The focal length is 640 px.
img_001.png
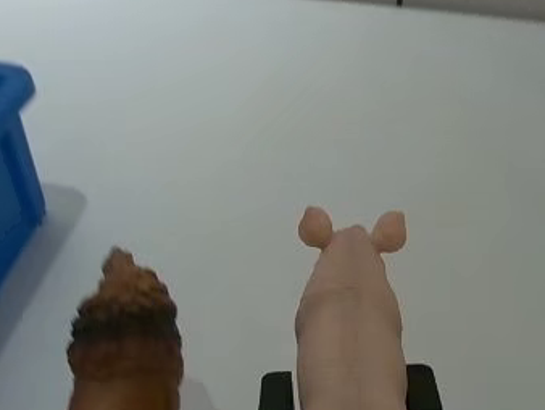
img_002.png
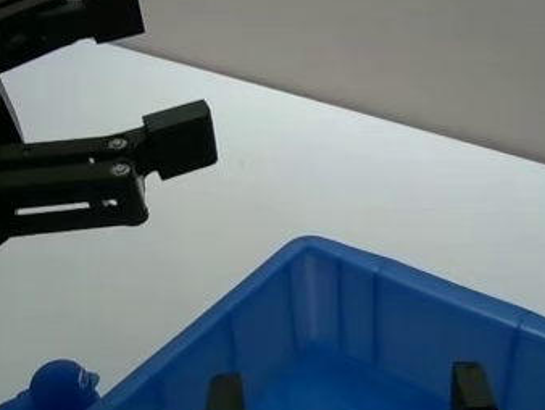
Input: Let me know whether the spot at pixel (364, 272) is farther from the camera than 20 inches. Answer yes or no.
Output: no
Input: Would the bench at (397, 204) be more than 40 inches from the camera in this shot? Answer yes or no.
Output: no
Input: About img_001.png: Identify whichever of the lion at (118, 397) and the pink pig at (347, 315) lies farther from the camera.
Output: the lion
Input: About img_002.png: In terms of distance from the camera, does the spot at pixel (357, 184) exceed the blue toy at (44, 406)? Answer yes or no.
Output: yes
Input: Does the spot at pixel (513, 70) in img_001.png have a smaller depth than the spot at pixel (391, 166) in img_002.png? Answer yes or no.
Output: yes
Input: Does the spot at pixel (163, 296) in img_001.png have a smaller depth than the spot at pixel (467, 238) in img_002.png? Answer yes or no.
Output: yes
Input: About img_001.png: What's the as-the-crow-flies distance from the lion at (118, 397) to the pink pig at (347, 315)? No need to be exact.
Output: roughly 3 inches
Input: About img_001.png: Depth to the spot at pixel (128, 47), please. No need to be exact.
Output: roughly 18 inches
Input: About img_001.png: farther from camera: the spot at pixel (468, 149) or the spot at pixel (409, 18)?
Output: the spot at pixel (409, 18)
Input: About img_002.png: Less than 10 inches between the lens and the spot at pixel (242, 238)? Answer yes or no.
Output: no
